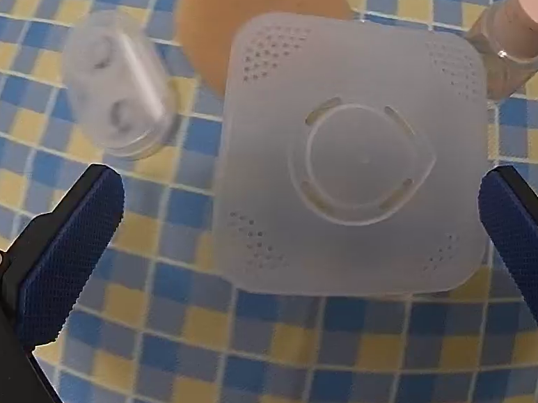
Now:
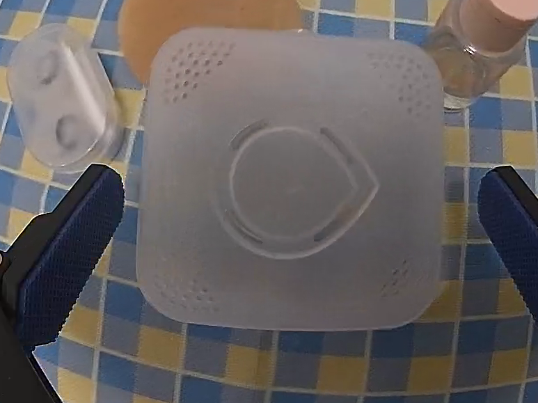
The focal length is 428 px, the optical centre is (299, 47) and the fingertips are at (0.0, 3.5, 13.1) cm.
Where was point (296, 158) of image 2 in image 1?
[366, 132]
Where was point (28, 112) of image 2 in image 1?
[80, 95]
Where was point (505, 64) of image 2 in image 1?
[531, 69]
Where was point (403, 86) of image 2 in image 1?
[455, 73]
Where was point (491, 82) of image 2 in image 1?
[517, 85]
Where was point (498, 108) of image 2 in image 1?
[524, 108]
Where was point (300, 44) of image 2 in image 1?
[368, 31]
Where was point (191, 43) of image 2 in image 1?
[269, 27]
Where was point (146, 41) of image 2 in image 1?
[206, 30]
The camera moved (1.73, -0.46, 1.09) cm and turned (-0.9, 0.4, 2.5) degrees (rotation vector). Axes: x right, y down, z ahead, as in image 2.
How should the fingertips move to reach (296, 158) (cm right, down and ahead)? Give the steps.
In image 1: (366, 132)
Lens distortion: small
With the camera's turn undone = (366, 132) rotated by (0.9, -0.4, -2.5) degrees = (366, 122)
Disparity in x = 366 - 296 = 70 px
Pixels from centre = 366 - 299 = 67 px
Depth = (focal length × move right - pixels from centre × move ahead) / disparity = (428 × 1.73 - 67 × 1.09) / 70 = (740.44 - 73.03) / 70 = 667.41 / 70 = 9.5 cm
Right of the camera = (x - centre x) × depth / focal length = (296 - 299) × 9.5 / 428 = -0.1 cm
Down from the camera = (y - centre y) × depth / focal length = (158 - 47) × 9.5 / 428 = 2.5 cm
From the fingertips = (right, down, depth) - fingertips = (-0.1, 2.5, 9.5) - (0.0, 3.5, 13.1) = (-0.1, -1.0, -3.6) cm
Between the fingers? no
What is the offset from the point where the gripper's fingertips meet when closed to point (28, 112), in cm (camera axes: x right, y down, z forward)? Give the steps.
In image 1: (80, 95)
Lens distortion: too large to triangulate
Depth by eye ≈ 13.1 cm
Right of the camera ≈ -9.8 cm
Down from the camera ≈ 2.4 cm
From the fingertips = (right, down, depth) - fingertips = (-9.8, 2.4, 13.1) - (0.0, 3.5, 13.1) = (-9.8, -1.1, 0.0) cm
Between the fingers? no
